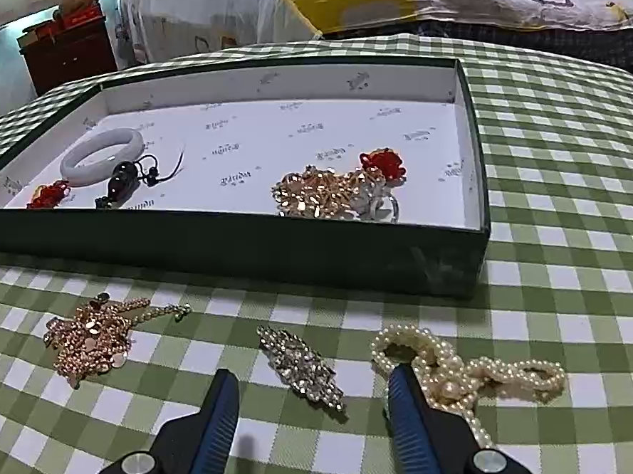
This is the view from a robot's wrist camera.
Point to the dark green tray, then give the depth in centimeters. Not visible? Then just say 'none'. column 218, row 246, 17.6 centimetres
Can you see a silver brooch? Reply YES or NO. YES
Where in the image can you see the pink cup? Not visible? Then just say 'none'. none
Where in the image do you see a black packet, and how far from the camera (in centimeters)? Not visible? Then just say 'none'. none
